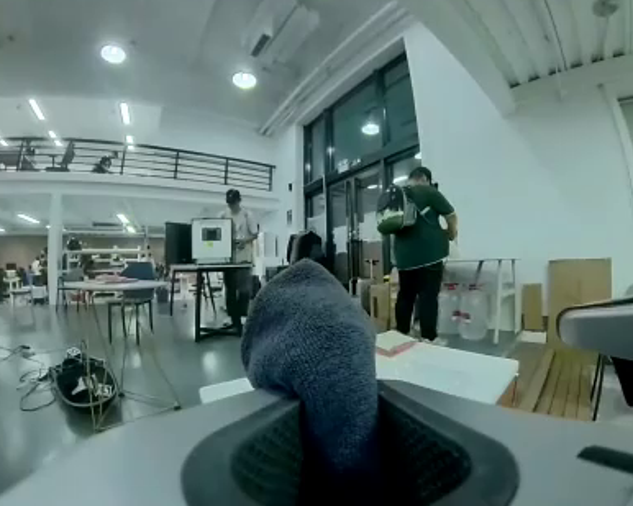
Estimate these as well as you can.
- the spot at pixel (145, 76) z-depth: 3823 mm
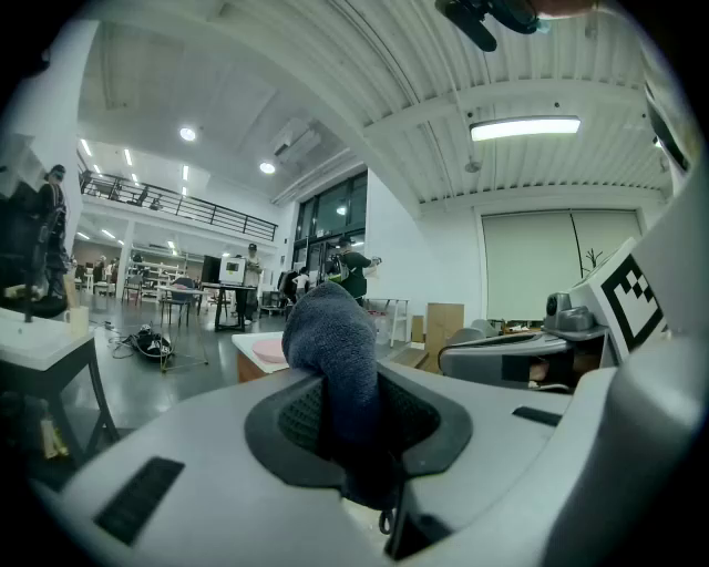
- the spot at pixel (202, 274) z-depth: 2170 mm
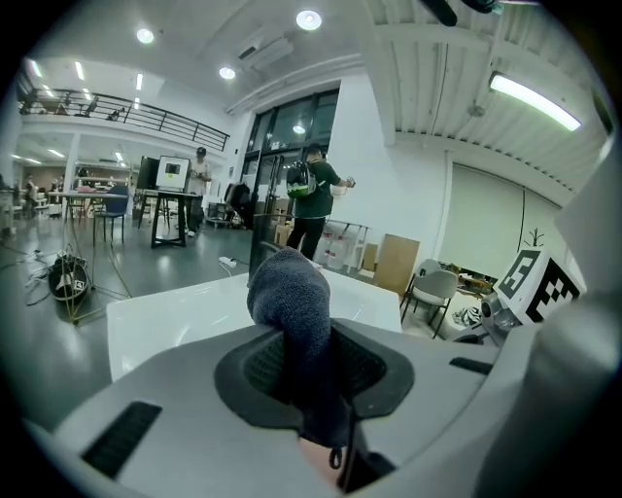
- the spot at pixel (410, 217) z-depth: 2258 mm
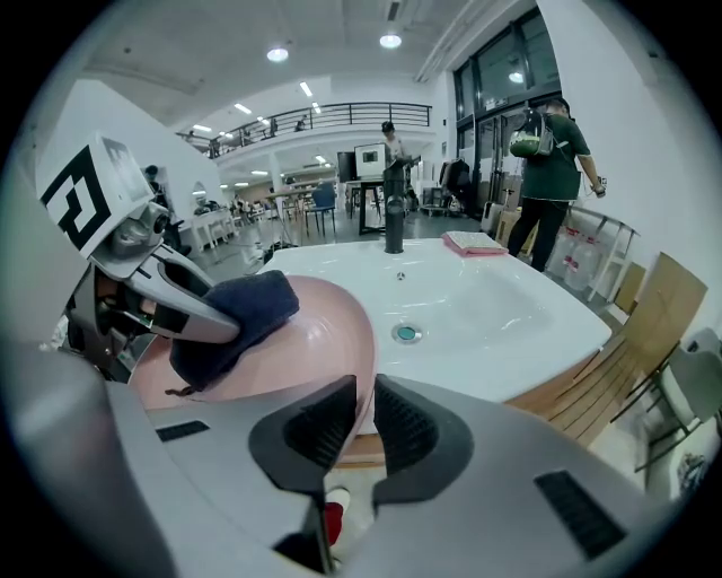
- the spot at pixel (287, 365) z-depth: 144 mm
